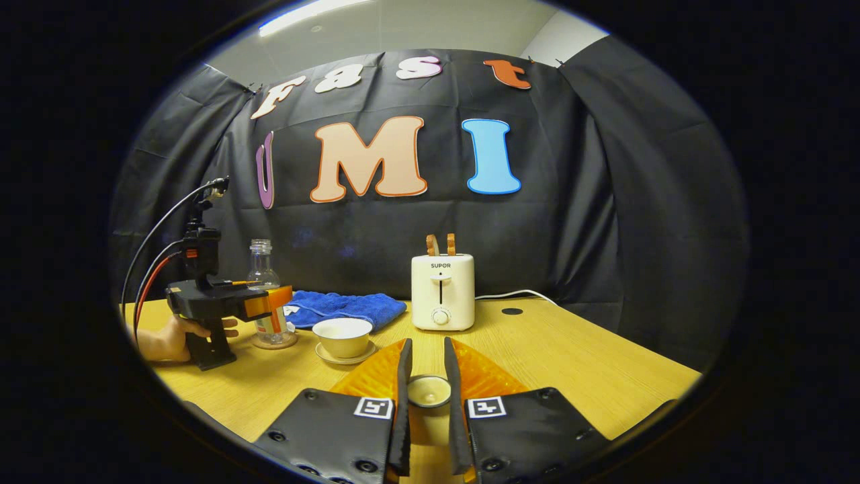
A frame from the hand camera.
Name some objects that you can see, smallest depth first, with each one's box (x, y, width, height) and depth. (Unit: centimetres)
1. clear plastic bottle: [246, 239, 42, 105]; 27.6 cm
2. white toaster: [411, 253, 64, 78]; 39.9 cm
3. blue towel: [284, 290, 122, 41]; 46.6 cm
4. purple letter U: [256, 132, 18, 78]; 59.9 cm
5. blue letter I: [462, 119, 59, 75]; 60.2 cm
6. orange letter M: [310, 116, 117, 87]; 60.3 cm

